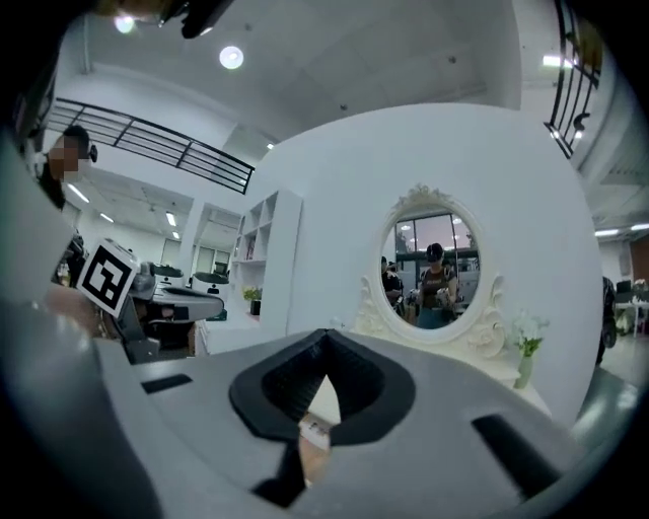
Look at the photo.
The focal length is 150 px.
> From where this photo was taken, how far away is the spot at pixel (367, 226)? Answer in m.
0.868
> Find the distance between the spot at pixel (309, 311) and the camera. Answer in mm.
1041
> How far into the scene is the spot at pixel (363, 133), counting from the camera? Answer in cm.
106.5
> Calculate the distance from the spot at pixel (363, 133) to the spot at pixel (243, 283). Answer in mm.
1873
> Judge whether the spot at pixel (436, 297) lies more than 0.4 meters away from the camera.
yes
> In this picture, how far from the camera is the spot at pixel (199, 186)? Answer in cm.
231.2
